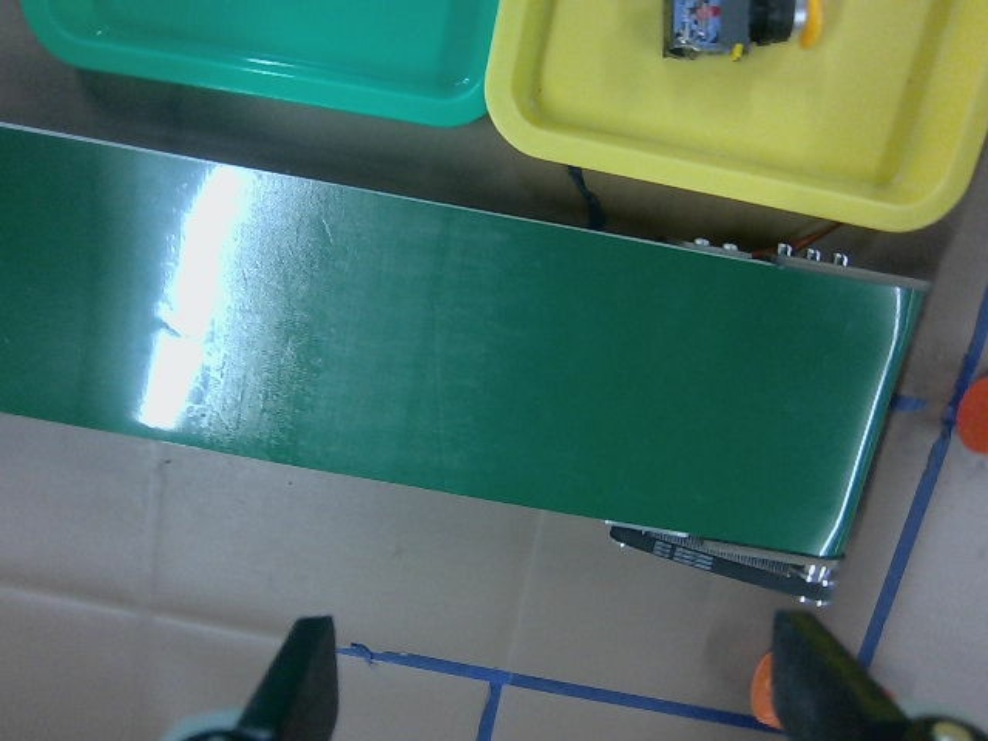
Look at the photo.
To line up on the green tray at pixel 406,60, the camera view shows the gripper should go up.
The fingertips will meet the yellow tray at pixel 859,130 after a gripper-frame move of 193 mm to the right, 172 mm up and 261 mm forward.
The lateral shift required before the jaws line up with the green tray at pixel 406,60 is 64 mm to the left.
